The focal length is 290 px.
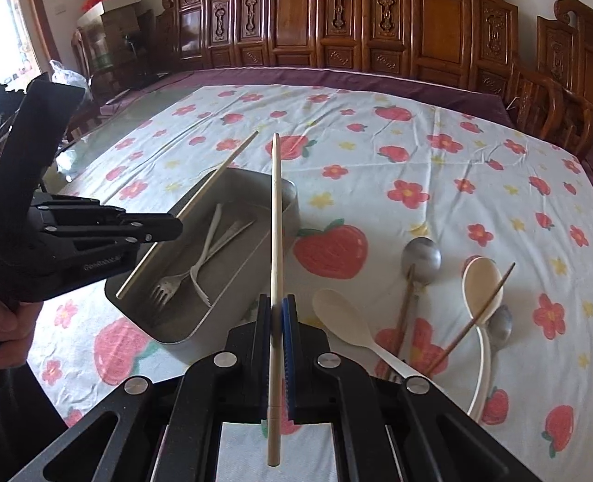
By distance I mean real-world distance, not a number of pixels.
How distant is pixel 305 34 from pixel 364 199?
1.193 m

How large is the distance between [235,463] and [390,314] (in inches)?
7.34

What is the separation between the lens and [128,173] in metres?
0.464

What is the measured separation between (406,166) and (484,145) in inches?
8.20

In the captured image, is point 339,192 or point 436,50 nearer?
point 339,192

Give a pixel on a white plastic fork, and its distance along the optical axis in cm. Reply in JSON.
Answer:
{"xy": [206, 255], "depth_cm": 30.3}

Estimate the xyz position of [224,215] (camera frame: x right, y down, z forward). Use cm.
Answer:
(-9.0, -3.1, 35.0)

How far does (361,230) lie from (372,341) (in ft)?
0.435

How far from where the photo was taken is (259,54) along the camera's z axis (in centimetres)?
125.5

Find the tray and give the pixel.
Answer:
(185, 333)

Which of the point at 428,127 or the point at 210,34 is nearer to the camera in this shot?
the point at 428,127

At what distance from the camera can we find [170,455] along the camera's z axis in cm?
4.2

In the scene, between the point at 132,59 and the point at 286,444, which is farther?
the point at 132,59

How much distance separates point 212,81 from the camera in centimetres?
117.7

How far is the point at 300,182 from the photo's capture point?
15.17 inches

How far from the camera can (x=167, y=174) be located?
1.440ft

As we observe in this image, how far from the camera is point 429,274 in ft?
0.871

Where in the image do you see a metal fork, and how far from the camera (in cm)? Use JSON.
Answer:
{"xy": [166, 287], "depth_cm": 26.3}

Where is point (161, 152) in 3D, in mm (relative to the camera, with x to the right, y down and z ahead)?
(-264, -175, 499)

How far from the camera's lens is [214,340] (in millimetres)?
220

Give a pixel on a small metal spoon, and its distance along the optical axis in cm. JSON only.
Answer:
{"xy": [500, 325], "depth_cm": 20.9}

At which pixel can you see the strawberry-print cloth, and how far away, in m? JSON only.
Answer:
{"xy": [370, 181], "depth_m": 0.376}
